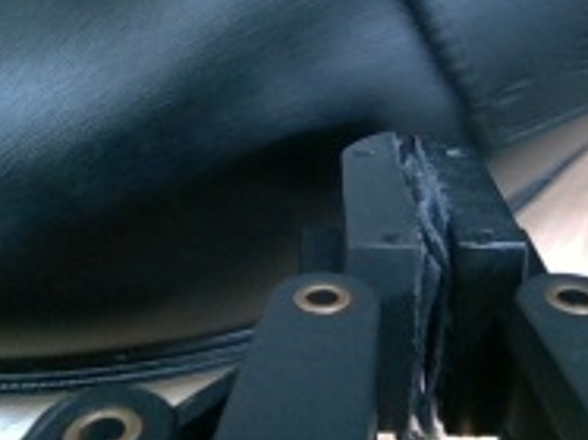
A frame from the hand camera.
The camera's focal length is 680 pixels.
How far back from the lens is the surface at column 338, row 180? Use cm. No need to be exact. The camera is 12 centimetres from the surface at column 338, row 180.
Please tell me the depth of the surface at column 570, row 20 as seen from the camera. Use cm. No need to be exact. Around 12 centimetres.
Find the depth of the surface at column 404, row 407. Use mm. Around 83 millimetres.
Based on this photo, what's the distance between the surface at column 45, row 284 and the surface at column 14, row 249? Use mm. Around 9 millimetres.
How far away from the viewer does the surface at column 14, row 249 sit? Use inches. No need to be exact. The depth is 5 inches.
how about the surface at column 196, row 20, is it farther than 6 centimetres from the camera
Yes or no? Yes.
